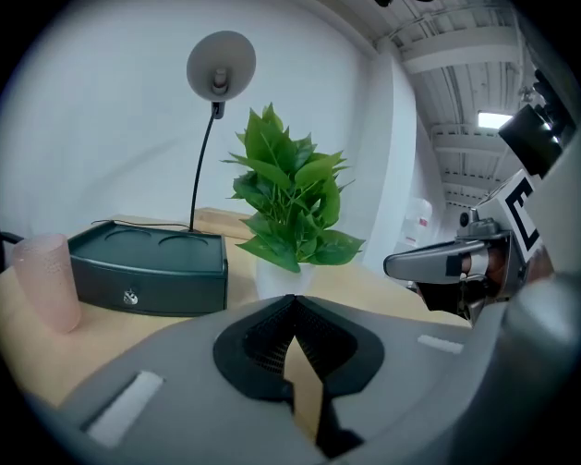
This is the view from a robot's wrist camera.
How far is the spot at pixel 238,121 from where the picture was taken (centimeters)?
51.3 cm
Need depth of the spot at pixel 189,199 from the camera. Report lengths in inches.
20.5 in
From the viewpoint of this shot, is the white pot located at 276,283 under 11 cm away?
no
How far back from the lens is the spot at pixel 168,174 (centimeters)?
44.7 cm
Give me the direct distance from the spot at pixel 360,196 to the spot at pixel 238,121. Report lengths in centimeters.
84.2 cm
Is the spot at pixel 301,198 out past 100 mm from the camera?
yes
